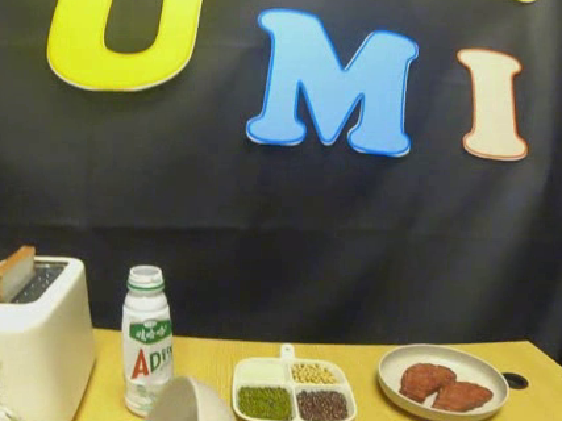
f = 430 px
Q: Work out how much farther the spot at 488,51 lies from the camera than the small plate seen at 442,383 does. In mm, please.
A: 368
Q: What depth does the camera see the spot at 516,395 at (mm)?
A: 516
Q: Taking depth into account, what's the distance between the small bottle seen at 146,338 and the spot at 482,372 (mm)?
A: 493
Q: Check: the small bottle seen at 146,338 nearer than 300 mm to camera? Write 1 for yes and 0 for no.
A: 0
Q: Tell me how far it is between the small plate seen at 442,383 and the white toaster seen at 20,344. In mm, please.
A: 531
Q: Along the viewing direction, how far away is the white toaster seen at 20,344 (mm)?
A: 315
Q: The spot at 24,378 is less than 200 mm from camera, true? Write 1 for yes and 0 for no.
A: 0
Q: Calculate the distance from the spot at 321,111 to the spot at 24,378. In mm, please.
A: 716
